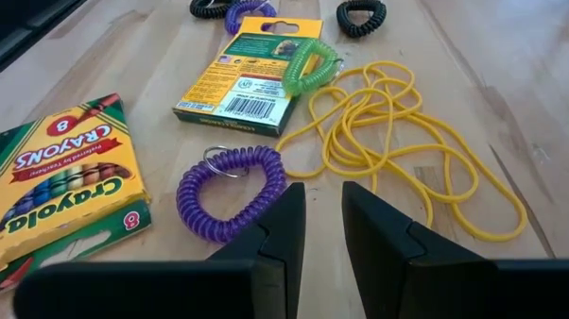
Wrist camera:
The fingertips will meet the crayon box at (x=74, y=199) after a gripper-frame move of 4.8 in to the left, 0.8 in down and 1.4 in forward.
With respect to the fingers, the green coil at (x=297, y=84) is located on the left.
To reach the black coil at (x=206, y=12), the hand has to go left.
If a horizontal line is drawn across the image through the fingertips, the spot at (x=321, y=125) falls above it.
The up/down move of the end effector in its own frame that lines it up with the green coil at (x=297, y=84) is 1.0 in up.
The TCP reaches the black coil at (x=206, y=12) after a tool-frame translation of 4.0 in to the left, 2.9 in up and 8.9 in forward.
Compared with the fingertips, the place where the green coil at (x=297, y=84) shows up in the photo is higher.
